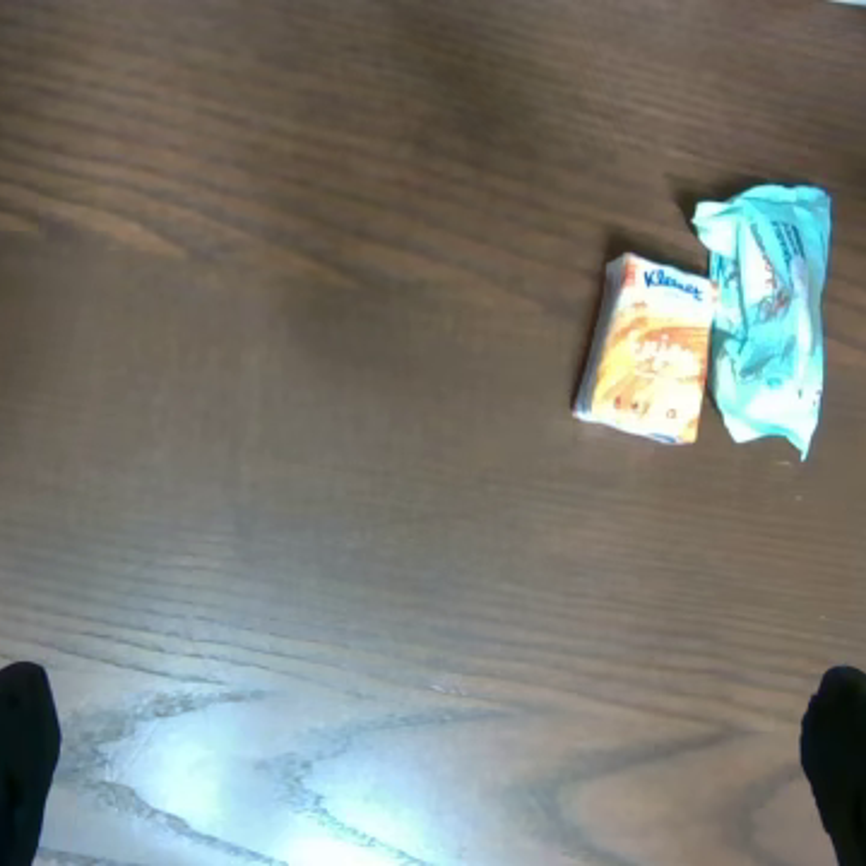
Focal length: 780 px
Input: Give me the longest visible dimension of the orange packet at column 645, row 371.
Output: 7.4 cm
